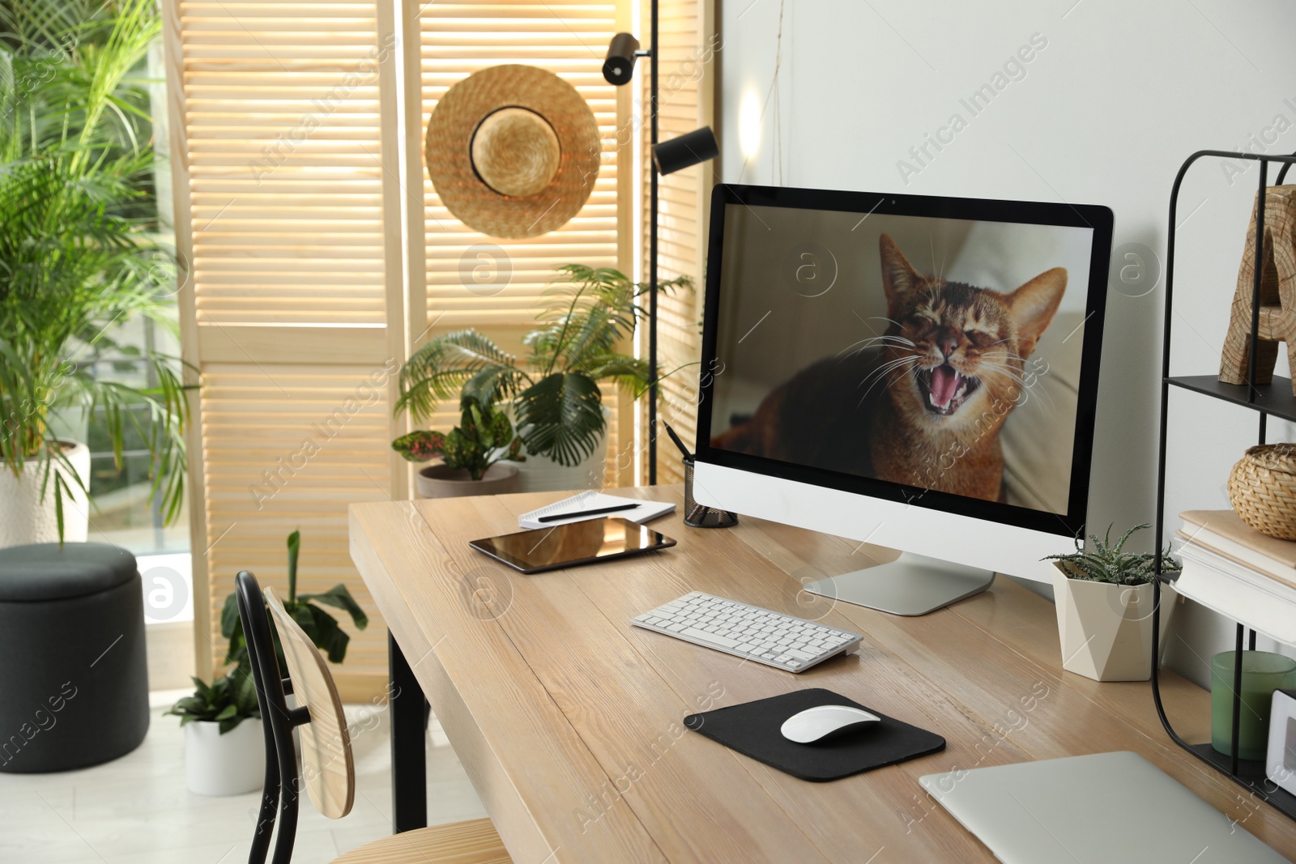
[request] Depth comparison between the straw hat and the white keyboard: which is farther? Reply in plain English.
[reply] The straw hat is further away.
[request] Would you mind estimating how wide the straw hat is in metres? No need to be exact. Reply in plain English.
[reply] Looks like 0.3 metres.
[request] please estimate depth for the computer stand
(Unit: metres) No need to be exact. Reply in plain English.
[reply] It's 2.2 metres away.
[request] Can you estimate how wide the all-in-one computer actually is in metres? No need to be exact. Reply in plain English.
[reply] About 0.6 metres, judging by the image.
